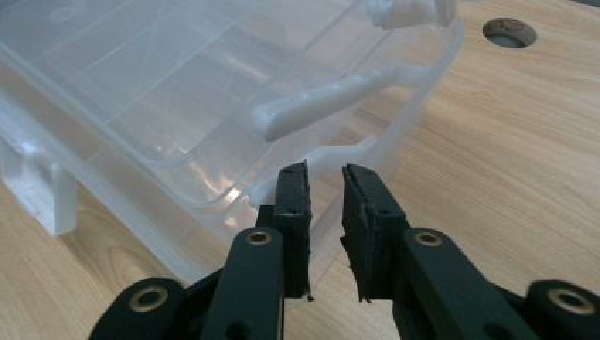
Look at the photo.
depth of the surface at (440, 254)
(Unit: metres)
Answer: That's 0.064 metres.
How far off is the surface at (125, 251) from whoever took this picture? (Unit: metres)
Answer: Estimated at 0.214 metres.
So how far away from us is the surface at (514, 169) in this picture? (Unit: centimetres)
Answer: Estimated at 22.7 centimetres.
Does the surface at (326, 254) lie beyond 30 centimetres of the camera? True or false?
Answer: False.
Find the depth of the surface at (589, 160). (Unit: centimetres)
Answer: Close to 22.6 centimetres.
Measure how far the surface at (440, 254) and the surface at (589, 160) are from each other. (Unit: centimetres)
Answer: It's about 24.6 centimetres.
